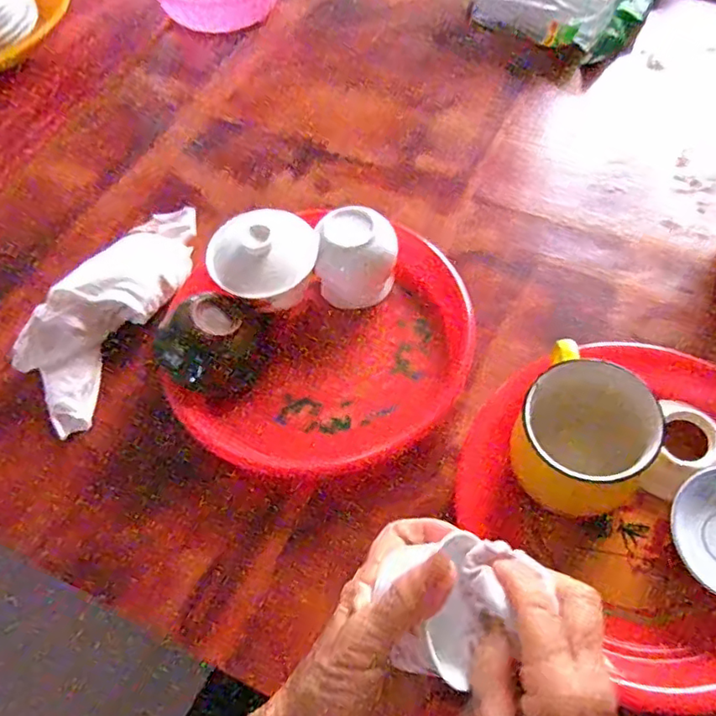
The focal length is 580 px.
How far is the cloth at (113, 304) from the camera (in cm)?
50.7
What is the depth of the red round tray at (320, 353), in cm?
49.9
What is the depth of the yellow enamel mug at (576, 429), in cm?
41.9
